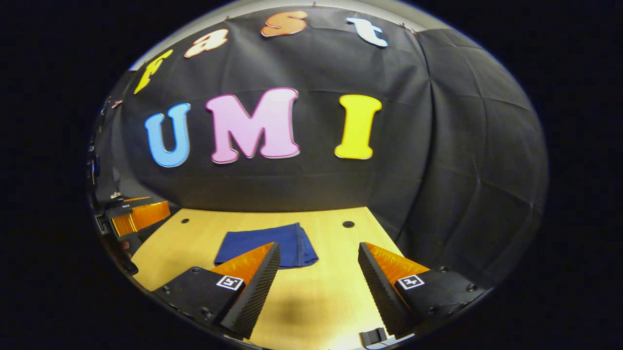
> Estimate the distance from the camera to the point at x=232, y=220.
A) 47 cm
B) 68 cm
B
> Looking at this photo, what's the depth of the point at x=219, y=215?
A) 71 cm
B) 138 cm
A
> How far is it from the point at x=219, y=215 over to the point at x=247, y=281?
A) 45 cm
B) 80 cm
B
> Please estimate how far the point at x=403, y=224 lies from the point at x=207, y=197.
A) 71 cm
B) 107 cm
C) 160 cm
B
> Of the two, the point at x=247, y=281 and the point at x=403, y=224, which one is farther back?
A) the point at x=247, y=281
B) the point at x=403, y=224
B
